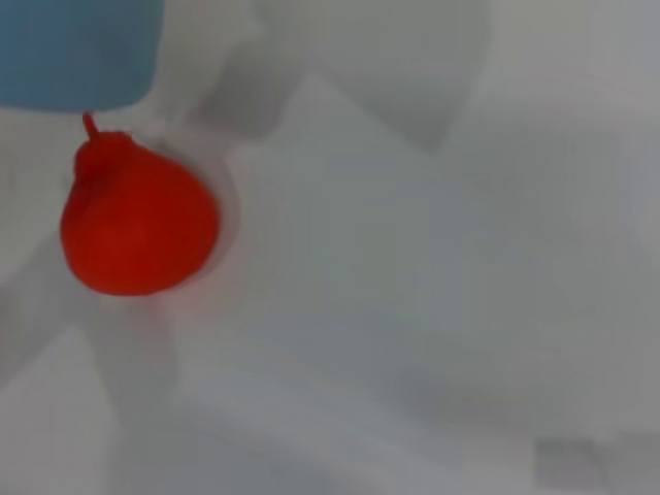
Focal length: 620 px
The depth of the orange at pixel (139, 226) is 30 cm.
Judging by eye, pixel (303, 394) is 29 cm from the camera.
Looking through the camera, pixel (176, 282) is about 32 cm away.
The actual distance between the orange at pixel (139, 226) and pixel (556, 152) is close to 20 cm.
Pixel (556, 152) appears at a camera distance of 27 cm.
Between pixel (582, 39) and pixel (120, 336), the one that comes first in depth is pixel (582, 39).
From the viewpoint of this photo, pixel (354, 117) is 32 cm away.
The straight-line distance between pixel (120, 336) and pixel (582, 39) is 27 cm.
